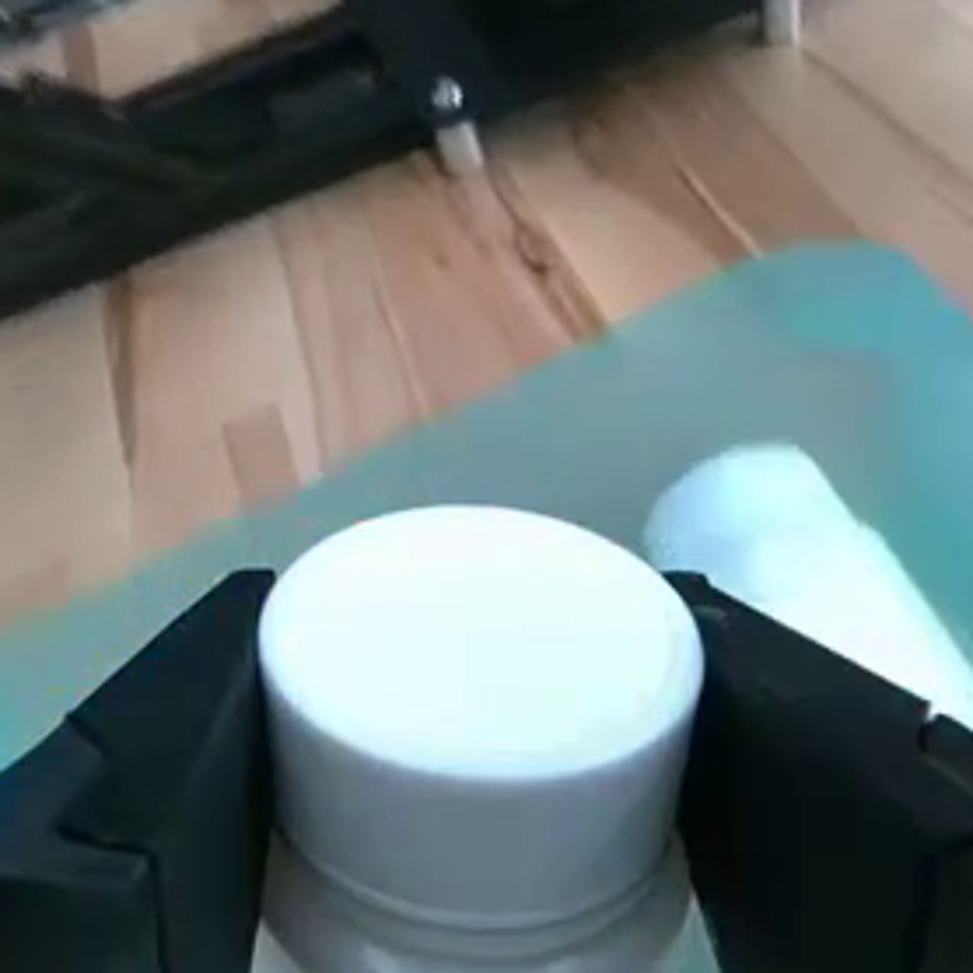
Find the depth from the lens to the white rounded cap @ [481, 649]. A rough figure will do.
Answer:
That's 9 cm.
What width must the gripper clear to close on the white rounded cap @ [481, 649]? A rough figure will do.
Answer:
Looks like 3 cm.
